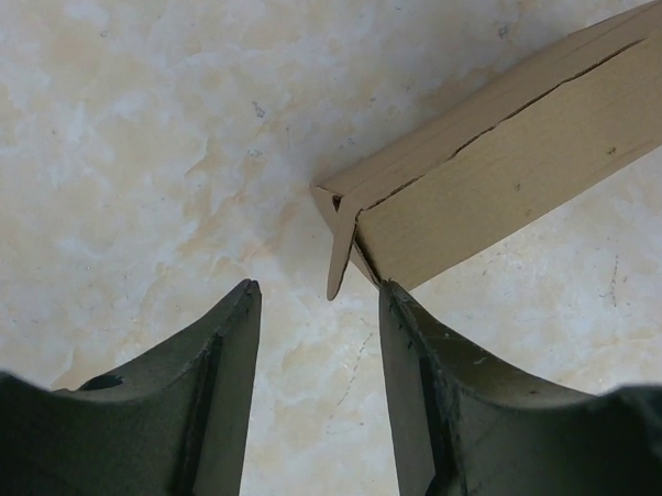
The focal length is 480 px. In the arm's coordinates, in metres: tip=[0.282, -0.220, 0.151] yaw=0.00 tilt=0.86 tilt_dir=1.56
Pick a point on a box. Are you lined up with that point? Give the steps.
Box: at (639, 75)
Where the gripper would land if it went straight down: (314, 263)
Offset right in the picture ≈ 0.132 m
Offset up in the picture ≈ 0.084 m
Picture right, in the arm's axes = (cos(yaw), sin(yaw)) = (cos(0.00), sin(0.00)) = (1.000, 0.000)
Picture up, in the arm's axes = (-sin(yaw), cos(yaw)) = (0.000, 1.000)
Move = offset right * picture right + offset up * picture up = 0.132 * (1.000, 0.000) + 0.084 * (0.000, 1.000) = (0.132, 0.084) m
New position = tip + move = (0.282, -0.220) + (0.132, 0.084) = (0.414, -0.136) m
Length of the move = sqrt(0.132^2 + 0.084^2) = 0.156 m
Lined up (within 0.02 m)? 0.156 >= 0.02, so no
